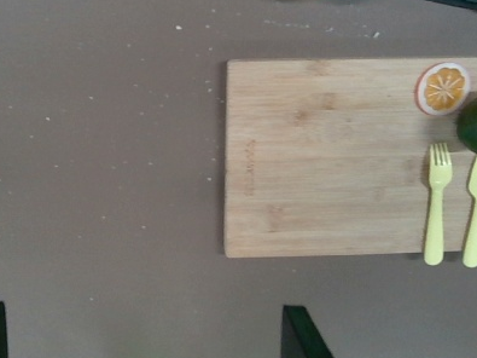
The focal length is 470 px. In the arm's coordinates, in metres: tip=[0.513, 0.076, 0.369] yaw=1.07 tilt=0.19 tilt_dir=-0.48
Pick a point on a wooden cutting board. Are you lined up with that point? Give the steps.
Wooden cutting board: at (330, 137)
Going straight down, the gripper lands at: (164, 100)
Gap right in the image ≈ 0.184 m
Gap up in the image ≈ -0.042 m
Image right, in the arm's axes = (cos(yaw), sin(yaw)) = (cos(1.07), sin(1.07)) = (0.480, 0.877)
Image up, in the arm's axes = (-sin(yaw), cos(yaw)) = (-0.877, 0.480)
Move = gap right * image right + gap up * image up = 0.184 * (0.480, 0.877) + (-0.042) * (-0.877, 0.480) = (0.125, 0.141) m
Target = tip + move = (0.513, 0.076) + (0.125, 0.141) = (0.638, 0.217) m
Length of the move = sqrt(0.125^2 + 0.141^2) = 0.188 m
Lined up (within 0.02 m)? 0.188 >= 0.02, so no
